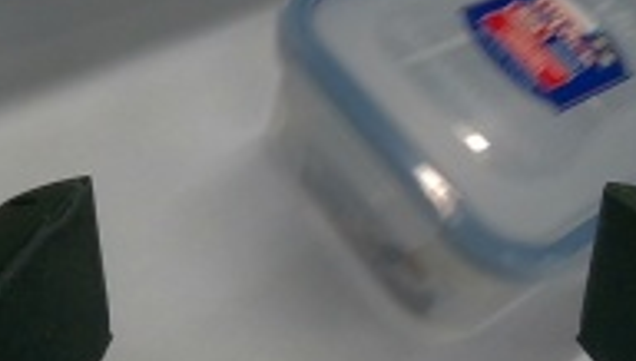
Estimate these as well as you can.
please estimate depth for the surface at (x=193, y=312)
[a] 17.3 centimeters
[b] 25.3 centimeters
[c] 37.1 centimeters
[a] 17.3 centimeters
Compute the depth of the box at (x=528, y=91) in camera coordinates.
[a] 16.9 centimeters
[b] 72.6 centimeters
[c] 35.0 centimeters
[a] 16.9 centimeters
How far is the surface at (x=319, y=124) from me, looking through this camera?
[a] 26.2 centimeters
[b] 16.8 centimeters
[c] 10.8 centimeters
[b] 16.8 centimeters
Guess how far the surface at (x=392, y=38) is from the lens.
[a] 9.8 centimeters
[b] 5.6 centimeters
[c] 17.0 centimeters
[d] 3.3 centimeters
[c] 17.0 centimeters
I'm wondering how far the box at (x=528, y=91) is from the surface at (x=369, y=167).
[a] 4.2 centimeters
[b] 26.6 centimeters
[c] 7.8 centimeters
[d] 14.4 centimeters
[a] 4.2 centimeters
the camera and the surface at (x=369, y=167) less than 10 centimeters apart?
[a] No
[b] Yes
[a] No
